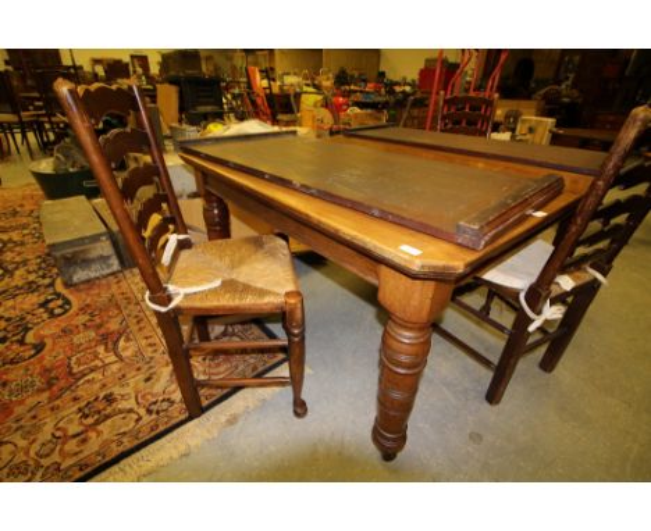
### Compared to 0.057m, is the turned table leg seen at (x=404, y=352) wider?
yes

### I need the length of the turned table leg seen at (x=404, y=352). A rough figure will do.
0.6m

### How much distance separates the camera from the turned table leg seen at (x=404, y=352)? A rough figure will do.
1.2m

